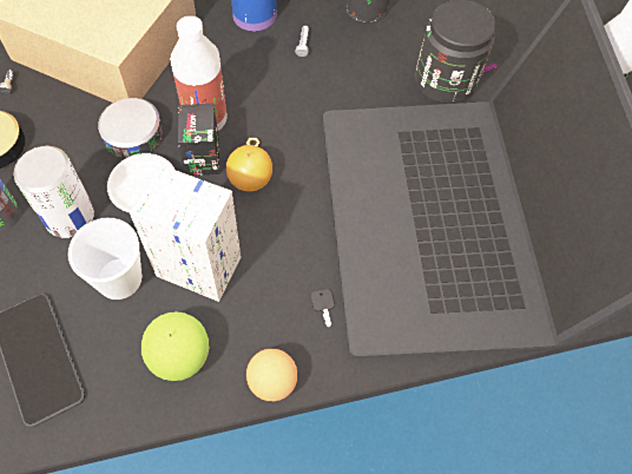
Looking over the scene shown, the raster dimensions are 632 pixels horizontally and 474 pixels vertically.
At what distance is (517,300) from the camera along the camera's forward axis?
0.820m

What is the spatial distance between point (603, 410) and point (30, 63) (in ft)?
4.297

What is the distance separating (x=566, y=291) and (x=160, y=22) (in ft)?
2.063

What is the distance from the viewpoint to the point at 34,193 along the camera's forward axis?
74.2 cm

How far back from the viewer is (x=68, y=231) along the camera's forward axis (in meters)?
0.830

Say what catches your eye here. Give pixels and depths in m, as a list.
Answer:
- box (94, 18): 0.894 m
- can (53, 190): 0.746 m
- jar (455, 51): 0.876 m

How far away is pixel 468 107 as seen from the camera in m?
0.950

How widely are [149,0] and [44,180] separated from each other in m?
0.327

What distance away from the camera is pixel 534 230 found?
2.762ft

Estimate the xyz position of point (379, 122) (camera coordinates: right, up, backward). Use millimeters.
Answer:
(87, 160, -934)

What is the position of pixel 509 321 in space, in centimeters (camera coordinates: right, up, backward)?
(22.5, -9.8, -80.9)

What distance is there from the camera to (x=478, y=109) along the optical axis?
95.0cm

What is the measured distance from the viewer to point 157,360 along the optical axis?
2.358 ft

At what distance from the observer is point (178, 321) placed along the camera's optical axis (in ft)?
2.407

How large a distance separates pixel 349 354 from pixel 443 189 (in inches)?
10.02
